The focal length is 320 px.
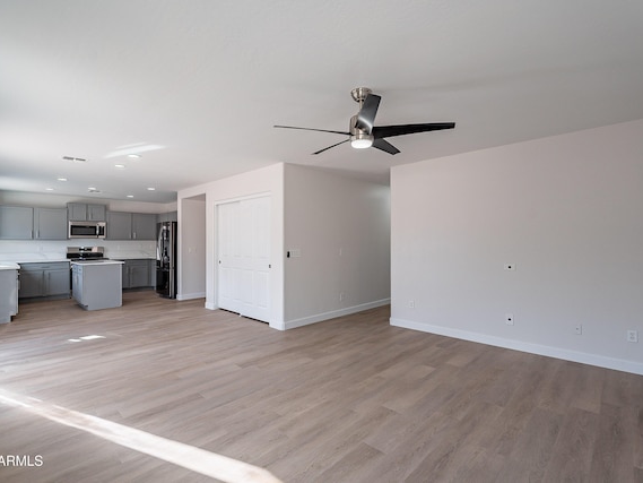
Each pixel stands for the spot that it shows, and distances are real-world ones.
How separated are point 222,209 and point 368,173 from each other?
9.46 ft

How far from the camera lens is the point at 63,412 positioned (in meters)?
2.53

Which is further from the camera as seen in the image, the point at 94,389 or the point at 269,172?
the point at 269,172

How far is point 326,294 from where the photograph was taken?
548cm

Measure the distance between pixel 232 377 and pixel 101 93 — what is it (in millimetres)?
2741

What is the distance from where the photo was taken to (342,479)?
1819mm

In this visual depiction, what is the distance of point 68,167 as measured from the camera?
5118mm

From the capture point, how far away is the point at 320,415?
8.15ft

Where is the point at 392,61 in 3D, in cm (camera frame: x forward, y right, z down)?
(212, 47, -118)

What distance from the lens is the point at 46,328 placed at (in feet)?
16.4

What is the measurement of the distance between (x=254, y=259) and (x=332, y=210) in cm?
158

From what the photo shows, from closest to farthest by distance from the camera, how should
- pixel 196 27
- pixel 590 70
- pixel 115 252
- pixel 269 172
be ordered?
pixel 196 27 → pixel 590 70 → pixel 269 172 → pixel 115 252

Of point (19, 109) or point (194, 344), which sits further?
point (194, 344)

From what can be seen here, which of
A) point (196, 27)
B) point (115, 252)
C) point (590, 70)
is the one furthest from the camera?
point (115, 252)

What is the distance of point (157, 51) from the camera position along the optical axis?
2019mm

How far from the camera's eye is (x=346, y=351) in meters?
3.92

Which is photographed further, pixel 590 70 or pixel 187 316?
pixel 187 316

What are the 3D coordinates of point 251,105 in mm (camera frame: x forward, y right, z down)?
(2821, -611, -1183)

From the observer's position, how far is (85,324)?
206 inches

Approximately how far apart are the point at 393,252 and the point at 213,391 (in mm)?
3323

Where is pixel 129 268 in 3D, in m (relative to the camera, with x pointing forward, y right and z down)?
(8.57, -5.08, 0.72)

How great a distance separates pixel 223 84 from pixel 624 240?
412 centimetres

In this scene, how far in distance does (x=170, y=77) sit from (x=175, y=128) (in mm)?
1126
